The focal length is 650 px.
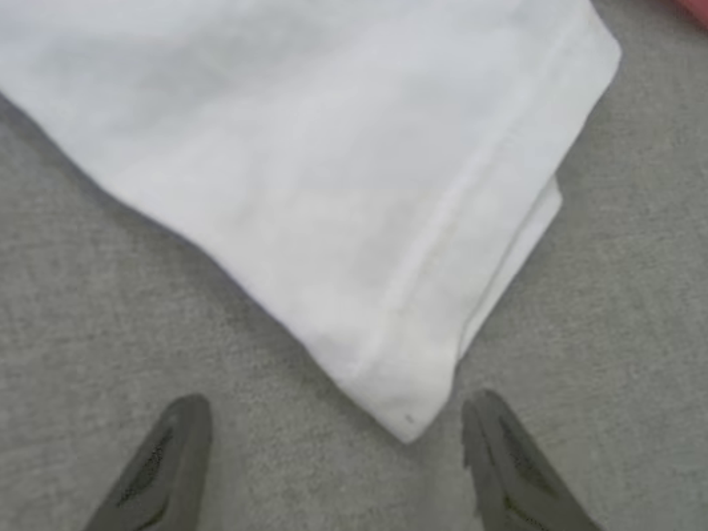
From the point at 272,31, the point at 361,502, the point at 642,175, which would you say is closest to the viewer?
the point at 361,502

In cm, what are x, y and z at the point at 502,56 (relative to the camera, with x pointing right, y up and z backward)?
(3.3, 4.6, -15.2)

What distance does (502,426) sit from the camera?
91 mm

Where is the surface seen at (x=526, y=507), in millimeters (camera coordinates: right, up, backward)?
(21, -29, -75)

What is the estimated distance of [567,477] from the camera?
0.409 ft

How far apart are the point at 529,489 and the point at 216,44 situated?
0.098m

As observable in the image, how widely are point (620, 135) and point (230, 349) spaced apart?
0.124 metres

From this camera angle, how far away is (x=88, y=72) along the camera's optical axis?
116 mm

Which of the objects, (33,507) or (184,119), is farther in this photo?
(184,119)

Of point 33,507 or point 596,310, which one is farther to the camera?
point 596,310

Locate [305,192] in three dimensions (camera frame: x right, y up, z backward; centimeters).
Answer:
(-0.9, 1.3, -12.1)

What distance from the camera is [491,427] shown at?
0.091 metres

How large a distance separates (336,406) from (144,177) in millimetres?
51

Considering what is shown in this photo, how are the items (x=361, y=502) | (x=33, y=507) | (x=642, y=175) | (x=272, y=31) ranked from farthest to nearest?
(x=642, y=175)
(x=272, y=31)
(x=361, y=502)
(x=33, y=507)

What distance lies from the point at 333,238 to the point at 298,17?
0.049 m

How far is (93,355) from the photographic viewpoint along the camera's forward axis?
96mm

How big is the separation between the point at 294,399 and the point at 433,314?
31 mm

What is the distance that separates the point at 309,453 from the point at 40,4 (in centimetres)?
9.1

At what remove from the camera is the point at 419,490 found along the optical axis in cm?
11.0

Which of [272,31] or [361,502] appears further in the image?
[272,31]

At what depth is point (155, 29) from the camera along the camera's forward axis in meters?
0.124

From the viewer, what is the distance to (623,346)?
0.476ft

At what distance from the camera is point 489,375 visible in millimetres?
126
